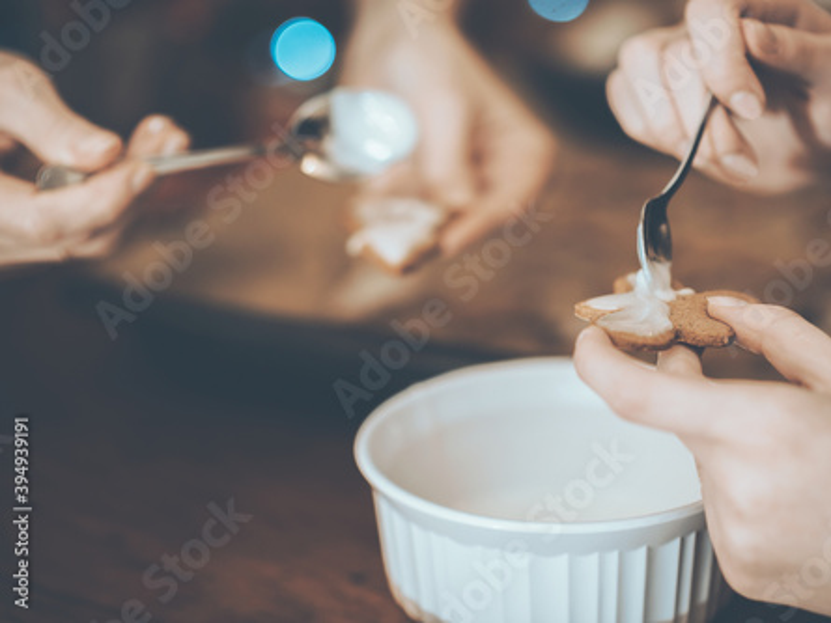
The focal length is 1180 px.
What is the maximum extent of the gingerbread cookie near column 656, row 314?
(A) 4.6 centimetres (B) 6.9 centimetres
B
How long is the bowl rim in reality?
(A) 40.1 centimetres (B) 13.7 centimetres (C) 23.5 centimetres (D) 8.1 centimetres
B
